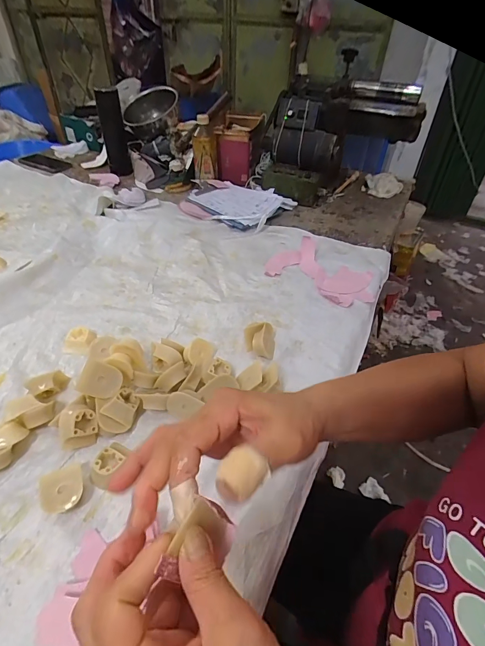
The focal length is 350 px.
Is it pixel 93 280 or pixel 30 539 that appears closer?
pixel 30 539

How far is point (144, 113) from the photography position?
1077mm

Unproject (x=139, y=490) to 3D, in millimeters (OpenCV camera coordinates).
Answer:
(-61, 100, 207)

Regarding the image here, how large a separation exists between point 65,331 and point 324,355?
16.13 inches

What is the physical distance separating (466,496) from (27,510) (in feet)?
1.326

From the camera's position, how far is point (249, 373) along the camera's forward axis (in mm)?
471

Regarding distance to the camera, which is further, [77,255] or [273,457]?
[77,255]

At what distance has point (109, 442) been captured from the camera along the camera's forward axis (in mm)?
420

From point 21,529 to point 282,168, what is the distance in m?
0.878

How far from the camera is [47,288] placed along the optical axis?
616 mm

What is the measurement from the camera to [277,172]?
893mm

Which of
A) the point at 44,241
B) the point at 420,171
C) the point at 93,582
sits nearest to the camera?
the point at 93,582

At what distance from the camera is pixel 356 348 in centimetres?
54.9

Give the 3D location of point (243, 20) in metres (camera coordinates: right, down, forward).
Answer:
(0.003, -1.238, 1.413)

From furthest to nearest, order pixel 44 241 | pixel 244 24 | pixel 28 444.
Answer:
pixel 244 24
pixel 44 241
pixel 28 444

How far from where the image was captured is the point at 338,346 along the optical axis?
55.1 centimetres

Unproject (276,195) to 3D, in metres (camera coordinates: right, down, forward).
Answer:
(0.086, -0.320, 0.865)

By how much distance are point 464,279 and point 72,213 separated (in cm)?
194.8

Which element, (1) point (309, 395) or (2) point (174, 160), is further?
(2) point (174, 160)

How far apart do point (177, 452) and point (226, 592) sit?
7.4 cm

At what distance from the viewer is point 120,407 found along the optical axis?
42.4cm

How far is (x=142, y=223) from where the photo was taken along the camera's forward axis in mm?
769

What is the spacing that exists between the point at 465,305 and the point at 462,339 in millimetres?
274
